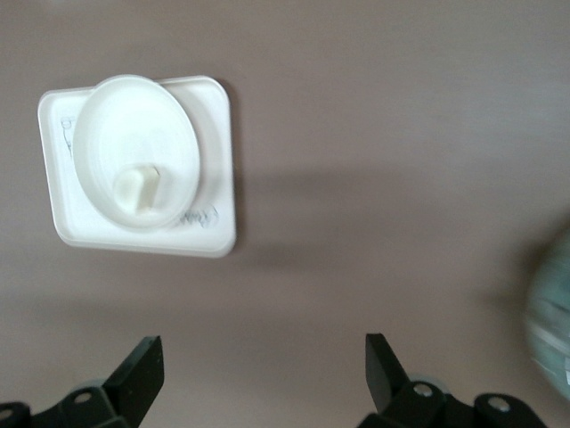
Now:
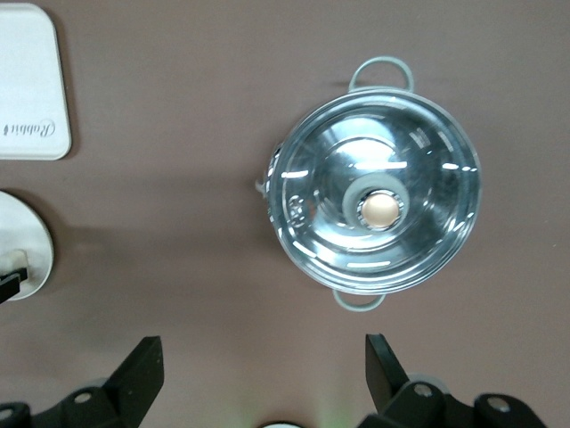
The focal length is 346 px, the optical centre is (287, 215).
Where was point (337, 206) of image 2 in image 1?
out of view
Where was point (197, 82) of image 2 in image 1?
[410, 160]
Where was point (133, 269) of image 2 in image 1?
[298, 391]
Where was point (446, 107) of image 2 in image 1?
out of view
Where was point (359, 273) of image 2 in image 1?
out of view
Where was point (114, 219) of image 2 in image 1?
[279, 328]
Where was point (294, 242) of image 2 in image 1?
out of view
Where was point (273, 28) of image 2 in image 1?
[543, 79]
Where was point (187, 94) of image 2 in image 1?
[394, 175]
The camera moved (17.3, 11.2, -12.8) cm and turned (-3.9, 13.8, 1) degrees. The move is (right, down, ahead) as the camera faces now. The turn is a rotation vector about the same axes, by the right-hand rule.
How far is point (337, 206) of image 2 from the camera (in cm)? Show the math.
Match in image 1: out of view, so can't triangulate
Depth ≈ 48.6 cm
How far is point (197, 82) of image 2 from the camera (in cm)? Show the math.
Match in image 1: (410, 160)
Lens distortion: small
Without the rotation = (410, 160) rotated by (3.9, -13.8, -1) degrees = (322, 138)
Shift in x = 322 − 197 = 125 px
Pixels from centre = 322 − 287 = 35 px
Depth = (focal length × move right − pixels from centre × move ahead) ÷ shift = (346 × 17.3 − 35 × (-12.8)) ÷ 125 = (5985.8 − (-448)) ÷ 125 = 6433.8 ÷ 125 = 51.5 cm
